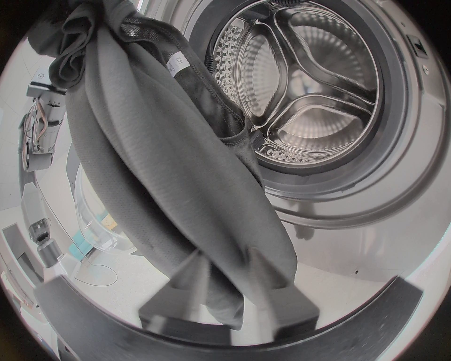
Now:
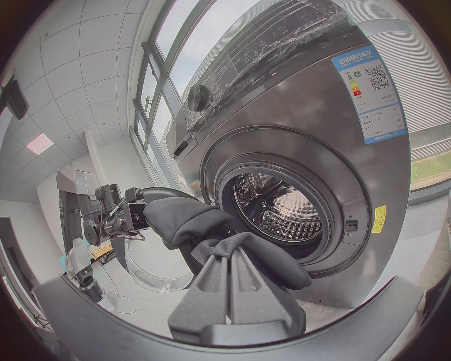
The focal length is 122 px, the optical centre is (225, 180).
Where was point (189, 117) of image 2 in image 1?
out of view
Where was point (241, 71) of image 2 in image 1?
out of view
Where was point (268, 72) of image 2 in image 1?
out of view
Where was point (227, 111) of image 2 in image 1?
out of view
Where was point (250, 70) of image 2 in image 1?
out of view
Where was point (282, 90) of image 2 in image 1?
out of view
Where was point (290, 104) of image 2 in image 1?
out of view
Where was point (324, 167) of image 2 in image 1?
out of view
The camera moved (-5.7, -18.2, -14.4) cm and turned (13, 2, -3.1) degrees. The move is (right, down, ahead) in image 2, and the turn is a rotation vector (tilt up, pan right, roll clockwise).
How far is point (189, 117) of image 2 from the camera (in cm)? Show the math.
In image 1: out of view, so can't triangulate
Depth ≈ 27.8 cm
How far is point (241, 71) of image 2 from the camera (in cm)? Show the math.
In image 1: out of view, so can't triangulate
Depth ≈ 14.6 cm
